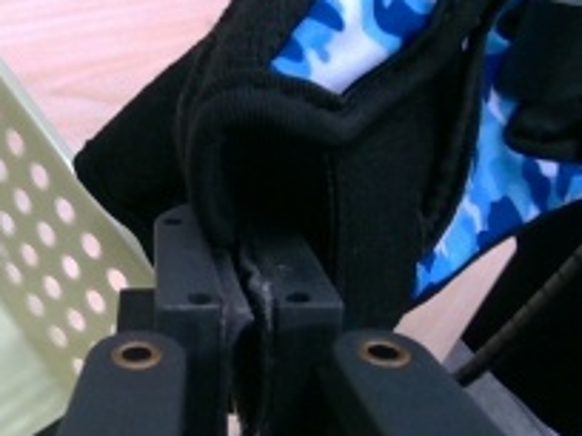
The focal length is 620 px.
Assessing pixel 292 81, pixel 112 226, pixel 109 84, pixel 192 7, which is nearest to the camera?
pixel 292 81

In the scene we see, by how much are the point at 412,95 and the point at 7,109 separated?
0.496ft

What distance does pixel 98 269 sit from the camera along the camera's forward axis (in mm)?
200

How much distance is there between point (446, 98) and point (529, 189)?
0.212 feet

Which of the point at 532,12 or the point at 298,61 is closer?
the point at 298,61

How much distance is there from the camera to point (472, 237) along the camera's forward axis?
0.153m

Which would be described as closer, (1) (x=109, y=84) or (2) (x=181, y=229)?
(2) (x=181, y=229)

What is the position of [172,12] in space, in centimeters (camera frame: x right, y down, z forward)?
(-8.6, -15.0, 44.1)

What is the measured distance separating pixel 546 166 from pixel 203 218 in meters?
0.100

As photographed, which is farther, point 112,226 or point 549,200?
point 112,226

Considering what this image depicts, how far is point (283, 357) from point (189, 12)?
16.67 inches

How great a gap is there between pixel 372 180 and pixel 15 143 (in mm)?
149

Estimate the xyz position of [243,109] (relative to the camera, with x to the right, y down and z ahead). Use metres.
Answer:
(-0.007, -0.015, 0.087)

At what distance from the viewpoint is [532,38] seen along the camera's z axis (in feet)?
0.459

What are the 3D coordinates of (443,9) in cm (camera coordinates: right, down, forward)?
(2.1, -3.0, 9.5)

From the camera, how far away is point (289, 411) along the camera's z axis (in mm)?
78

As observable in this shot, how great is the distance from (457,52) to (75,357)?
7.06 inches

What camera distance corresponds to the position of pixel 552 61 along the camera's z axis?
0.141 metres

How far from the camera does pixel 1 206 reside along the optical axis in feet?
0.698

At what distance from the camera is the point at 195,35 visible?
17.51 inches

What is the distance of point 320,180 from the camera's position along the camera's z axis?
9.5 centimetres

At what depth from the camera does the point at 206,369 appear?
0.249ft

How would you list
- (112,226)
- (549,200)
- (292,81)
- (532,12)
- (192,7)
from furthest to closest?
(192,7) > (112,226) > (549,200) > (532,12) > (292,81)
